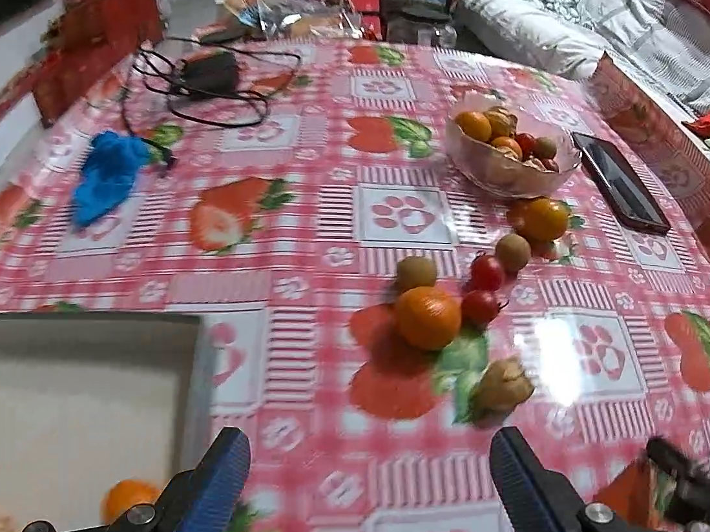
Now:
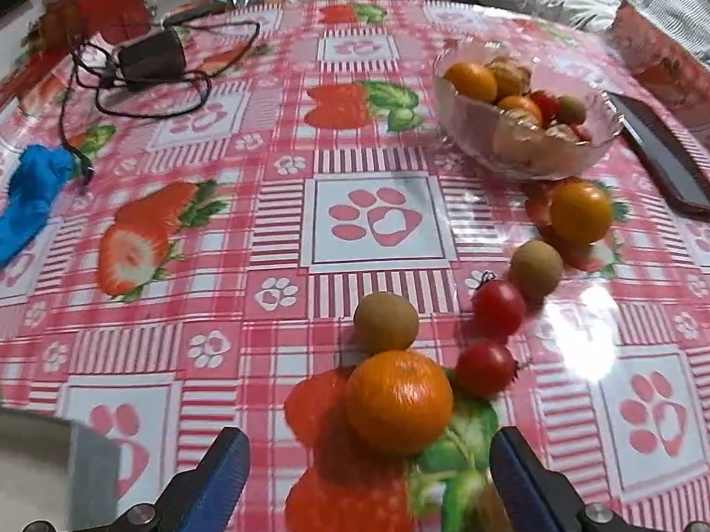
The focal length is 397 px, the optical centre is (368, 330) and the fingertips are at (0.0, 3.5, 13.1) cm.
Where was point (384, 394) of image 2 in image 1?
[421, 306]
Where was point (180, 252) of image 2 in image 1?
[262, 225]
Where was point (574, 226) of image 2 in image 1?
[540, 228]
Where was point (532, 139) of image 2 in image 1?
[514, 168]
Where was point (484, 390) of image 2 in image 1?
[479, 321]
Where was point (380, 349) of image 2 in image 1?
[415, 286]
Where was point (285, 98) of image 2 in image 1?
[330, 124]
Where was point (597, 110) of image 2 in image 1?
[565, 148]
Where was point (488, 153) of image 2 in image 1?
[482, 177]
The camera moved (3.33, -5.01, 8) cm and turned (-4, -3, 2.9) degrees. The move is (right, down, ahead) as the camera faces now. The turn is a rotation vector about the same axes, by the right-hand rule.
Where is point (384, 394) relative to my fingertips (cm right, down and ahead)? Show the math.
In image 1: (421, 306)
Lens distortion: small
With the camera's turn undone = (421, 306) rotated by (4, 3, -2.9) degrees = (441, 274)
Shift in y = 274 − 394 = -120 px
Pixels from centre = 274 − 330 = -56 px
Depth = (focal length × move down − pixels from centre × move ahead) ÷ shift = (397 × (-5.01) − (-56) × 8) ÷ (-120) = (-1988.97 − (-448)) ÷ (-120) = -1540.97 ÷ (-120) = 12.8 cm
Right of the camera = (x − centre x) × depth ÷ focal length = (384 − 368) × 12.8 ÷ 397 = 0.5 cm
Down from the camera = (y − centre y) × depth ÷ focal length = (394 − 330) × 12.8 ÷ 397 = 2.1 cm
Offset = (right, down, depth) − fingertips = (0.5, 2.1, 12.8) − (0.0, 3.5, 13.1) = (0.5, -1.4, -0.3) cm
Would the fingertips close on that exact spot? maybe
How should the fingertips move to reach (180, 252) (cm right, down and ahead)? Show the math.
In image 1: (262, 225)
Lens distortion: too large to triangulate
Depth ≈ 19.2 cm
Right of the camera ≈ -10.0 cm
Down from the camera ≈ -4.2 cm
Offset = (right, down, depth) − fingertips = (-10.0, -4.2, 19.2) − (0.0, 3.5, 13.1) = (-10.0, -7.7, 6.1) cm
Would the fingertips close on that exact spot? no
